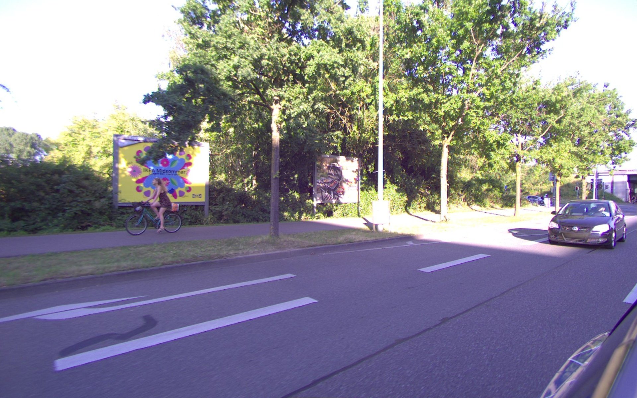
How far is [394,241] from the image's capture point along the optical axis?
10.9 metres

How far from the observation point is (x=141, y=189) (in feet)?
46.1

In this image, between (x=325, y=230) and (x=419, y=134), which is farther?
(x=419, y=134)

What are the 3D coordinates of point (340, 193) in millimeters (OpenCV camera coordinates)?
(1637, -77, 20706)

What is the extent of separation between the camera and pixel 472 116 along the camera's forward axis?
47.8 feet

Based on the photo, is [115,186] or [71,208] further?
[115,186]

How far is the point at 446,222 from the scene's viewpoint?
15649 mm

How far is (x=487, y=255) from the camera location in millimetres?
8295

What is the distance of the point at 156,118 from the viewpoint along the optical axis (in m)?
7.09

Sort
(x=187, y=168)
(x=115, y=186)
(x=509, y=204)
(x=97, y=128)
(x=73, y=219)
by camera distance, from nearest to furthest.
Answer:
1. (x=73, y=219)
2. (x=115, y=186)
3. (x=187, y=168)
4. (x=97, y=128)
5. (x=509, y=204)

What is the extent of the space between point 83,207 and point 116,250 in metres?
5.67

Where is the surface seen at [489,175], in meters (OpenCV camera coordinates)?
(20.73, -2.17, 38.87)

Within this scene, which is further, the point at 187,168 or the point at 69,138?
the point at 69,138

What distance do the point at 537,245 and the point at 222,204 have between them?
1254cm

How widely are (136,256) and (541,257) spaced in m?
9.47

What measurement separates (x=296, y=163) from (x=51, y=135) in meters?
14.8

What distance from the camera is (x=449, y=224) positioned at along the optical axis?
593 inches

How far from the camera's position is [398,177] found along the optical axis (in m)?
23.5

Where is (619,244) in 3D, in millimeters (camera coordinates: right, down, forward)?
(9370, 1470, 10117)

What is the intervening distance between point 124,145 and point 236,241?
8049 millimetres

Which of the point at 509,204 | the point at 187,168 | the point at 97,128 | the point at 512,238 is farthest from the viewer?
the point at 509,204

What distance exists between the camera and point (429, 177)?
97.0ft

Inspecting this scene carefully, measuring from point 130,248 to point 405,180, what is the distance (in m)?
19.1
